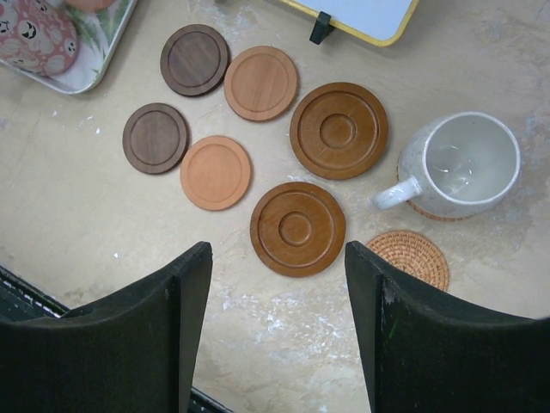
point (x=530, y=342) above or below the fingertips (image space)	below
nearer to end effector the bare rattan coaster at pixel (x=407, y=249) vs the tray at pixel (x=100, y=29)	bare rattan coaster
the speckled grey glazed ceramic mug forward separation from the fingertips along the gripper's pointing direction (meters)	0.180
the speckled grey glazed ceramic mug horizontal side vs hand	right
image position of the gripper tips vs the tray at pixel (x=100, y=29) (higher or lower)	lower
